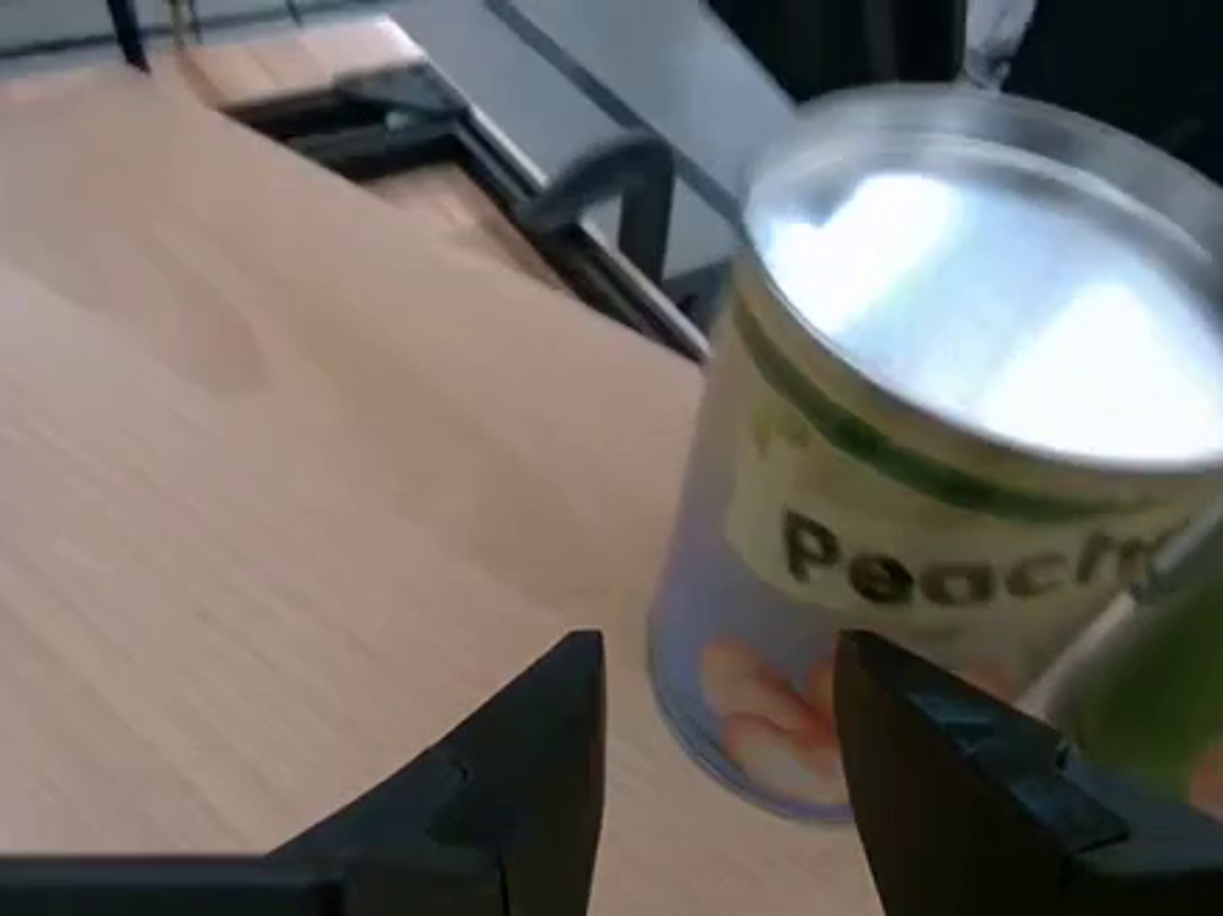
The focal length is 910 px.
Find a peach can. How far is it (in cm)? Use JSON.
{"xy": [989, 476], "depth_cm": 9.2}
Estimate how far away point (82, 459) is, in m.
0.193
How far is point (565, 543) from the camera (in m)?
0.193
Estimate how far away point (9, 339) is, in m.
0.212
